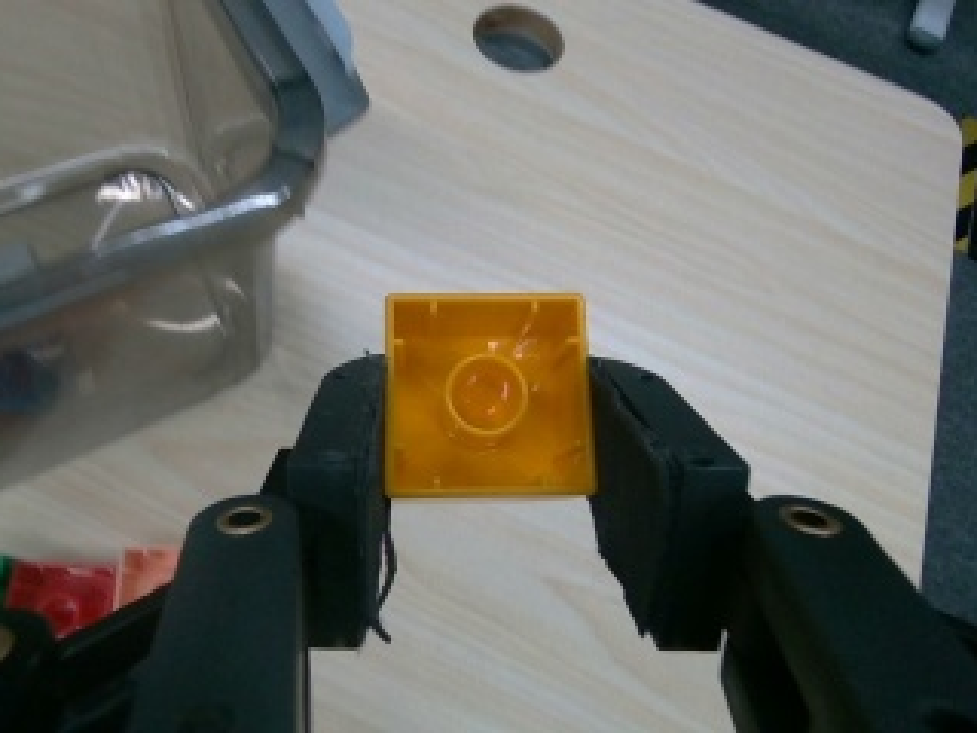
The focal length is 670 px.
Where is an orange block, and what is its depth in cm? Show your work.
Position in the image: (486, 352)
Opposite edges: (490, 297), (490, 493)
Span in the image = 493 − 297 = 196 px
Real span ≈ 3.1 cm
Distance = focal length × real span / span in the image = 670 × 3.1 / 196 = 10.6 cm
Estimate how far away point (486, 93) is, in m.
0.337
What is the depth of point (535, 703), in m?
0.232
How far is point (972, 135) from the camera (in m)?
1.310
